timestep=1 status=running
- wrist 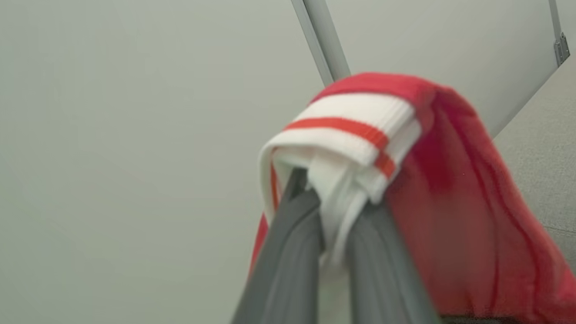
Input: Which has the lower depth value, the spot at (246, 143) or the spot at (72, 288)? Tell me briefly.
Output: The nearer one is the spot at (72, 288).
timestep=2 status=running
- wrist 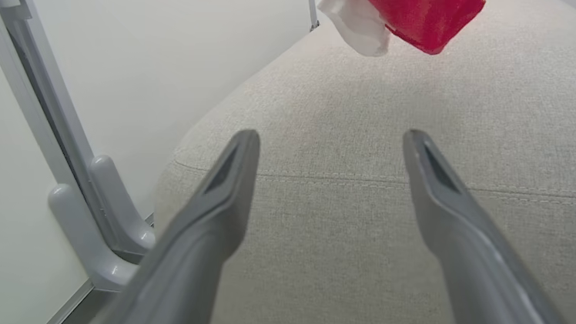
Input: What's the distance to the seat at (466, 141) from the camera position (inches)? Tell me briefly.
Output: It's about 11.3 inches away.
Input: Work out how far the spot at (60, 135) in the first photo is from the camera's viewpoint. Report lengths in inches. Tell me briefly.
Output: Maybe 19.5 inches.
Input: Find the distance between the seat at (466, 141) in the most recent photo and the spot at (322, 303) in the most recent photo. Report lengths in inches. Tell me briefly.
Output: The distance is about 7.4 inches.
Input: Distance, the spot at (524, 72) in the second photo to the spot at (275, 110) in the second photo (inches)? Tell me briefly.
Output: Around 10.2 inches.
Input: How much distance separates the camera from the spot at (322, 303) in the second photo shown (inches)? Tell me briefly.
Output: 13.6 inches from the camera.
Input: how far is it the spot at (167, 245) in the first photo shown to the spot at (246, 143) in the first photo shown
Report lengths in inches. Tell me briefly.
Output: Roughly 7.4 inches in a straight line.
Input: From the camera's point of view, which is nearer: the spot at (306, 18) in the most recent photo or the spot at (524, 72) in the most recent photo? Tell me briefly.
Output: Looks like the spot at (524, 72) in the most recent photo.
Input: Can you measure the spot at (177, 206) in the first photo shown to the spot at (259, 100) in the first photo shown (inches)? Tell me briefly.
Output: About 8.2 inches, straight-line.
